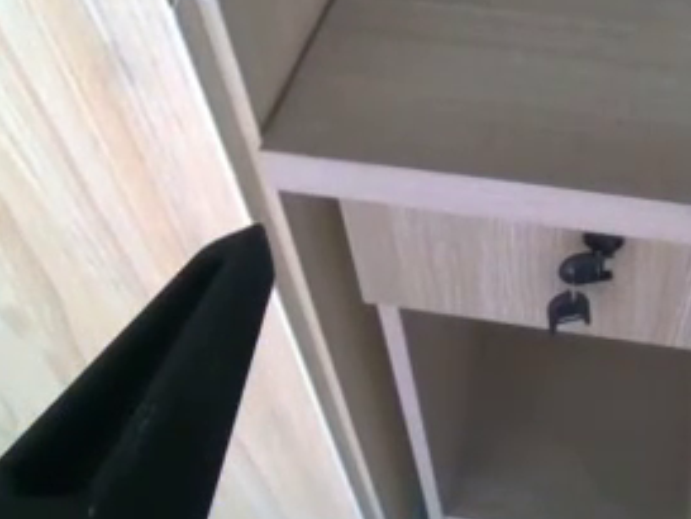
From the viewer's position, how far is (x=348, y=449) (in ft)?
2.28

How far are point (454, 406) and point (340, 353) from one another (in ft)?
0.87

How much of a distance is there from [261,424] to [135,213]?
24.6cm

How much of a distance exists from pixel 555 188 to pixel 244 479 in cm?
50.0

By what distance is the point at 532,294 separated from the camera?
0.48m

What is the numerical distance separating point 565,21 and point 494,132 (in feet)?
0.33

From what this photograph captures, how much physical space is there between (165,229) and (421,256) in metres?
0.14

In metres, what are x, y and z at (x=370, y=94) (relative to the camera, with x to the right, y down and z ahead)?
(0.016, -0.085, 0.445)

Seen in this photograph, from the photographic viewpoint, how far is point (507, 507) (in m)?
0.87

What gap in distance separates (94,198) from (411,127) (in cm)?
18.0

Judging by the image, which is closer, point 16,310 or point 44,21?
point 44,21

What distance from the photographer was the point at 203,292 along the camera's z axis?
0.12 meters

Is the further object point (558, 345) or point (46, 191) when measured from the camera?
point (558, 345)

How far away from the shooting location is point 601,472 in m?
0.87

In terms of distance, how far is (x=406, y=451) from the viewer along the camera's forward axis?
82.9 centimetres

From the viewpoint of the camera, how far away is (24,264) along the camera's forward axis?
56.6 centimetres

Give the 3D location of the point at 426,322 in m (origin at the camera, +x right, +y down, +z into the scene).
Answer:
(0.067, 0.051, 0.648)

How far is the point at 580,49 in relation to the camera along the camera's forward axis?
0.45 meters

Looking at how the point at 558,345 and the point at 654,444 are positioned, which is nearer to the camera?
the point at 654,444

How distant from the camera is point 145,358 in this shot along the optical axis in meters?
0.11

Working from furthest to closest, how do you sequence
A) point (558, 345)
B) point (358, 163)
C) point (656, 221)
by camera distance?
point (558, 345) > point (358, 163) > point (656, 221)

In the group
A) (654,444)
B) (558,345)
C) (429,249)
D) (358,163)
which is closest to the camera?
(358,163)

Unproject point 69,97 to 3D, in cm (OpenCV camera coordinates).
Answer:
(-12.5, -7.5, 42.6)
